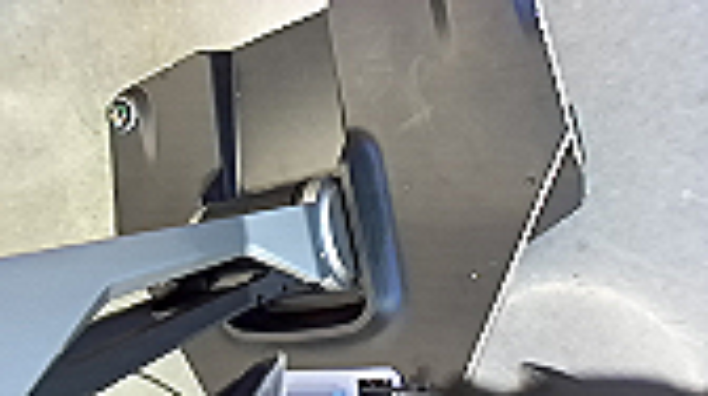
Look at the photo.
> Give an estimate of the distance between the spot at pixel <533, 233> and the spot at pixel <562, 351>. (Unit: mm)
approx 349 mm
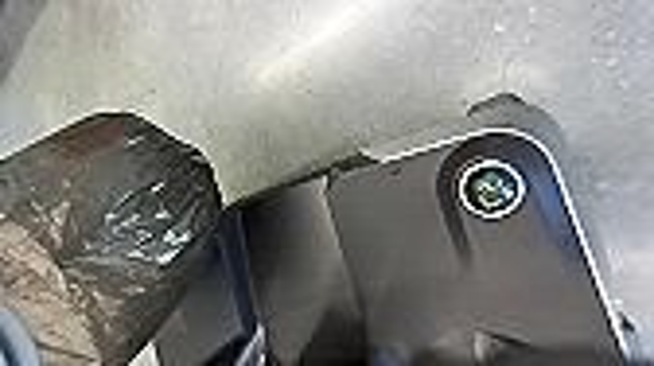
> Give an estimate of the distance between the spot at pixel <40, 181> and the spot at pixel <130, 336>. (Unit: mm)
approx 195 mm
